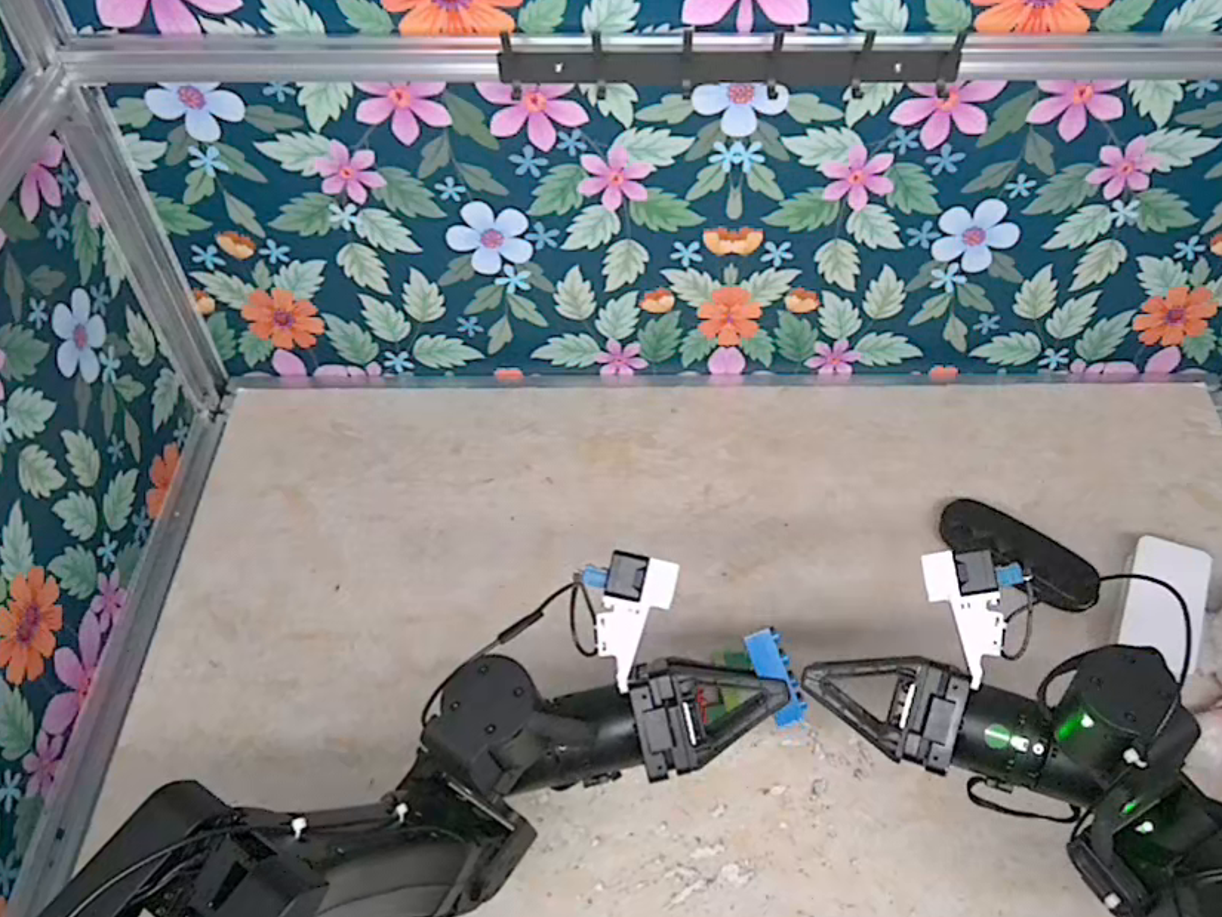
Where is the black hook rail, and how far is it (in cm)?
(600, 67), 93.7 cm
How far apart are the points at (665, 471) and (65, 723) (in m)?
0.620
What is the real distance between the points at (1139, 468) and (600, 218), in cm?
62.4
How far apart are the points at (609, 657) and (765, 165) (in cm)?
55.3
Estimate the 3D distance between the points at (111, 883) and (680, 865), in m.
0.515
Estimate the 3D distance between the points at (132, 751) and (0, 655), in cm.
13.4
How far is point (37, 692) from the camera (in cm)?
96.2
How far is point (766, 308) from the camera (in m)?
1.188
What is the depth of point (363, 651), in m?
1.014
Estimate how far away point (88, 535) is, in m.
1.049
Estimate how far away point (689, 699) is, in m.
0.700
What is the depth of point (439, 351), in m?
1.236
